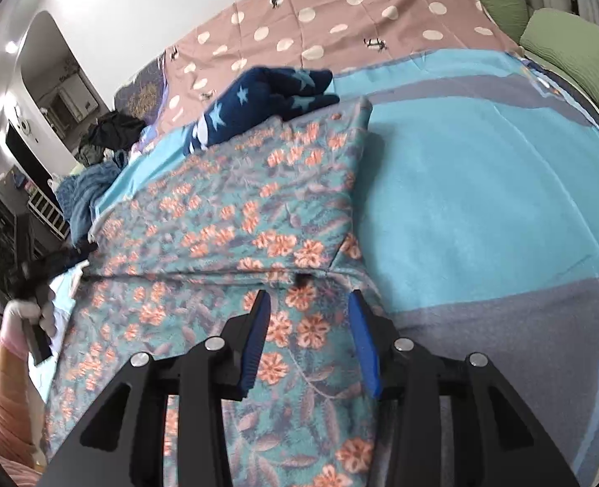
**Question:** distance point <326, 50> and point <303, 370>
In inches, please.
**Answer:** Roughly 32.4 inches.

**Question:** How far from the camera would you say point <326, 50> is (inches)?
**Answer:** Estimated at 24.2 inches.

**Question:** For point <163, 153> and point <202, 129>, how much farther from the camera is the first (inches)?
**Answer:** Around 9.5 inches deeper.

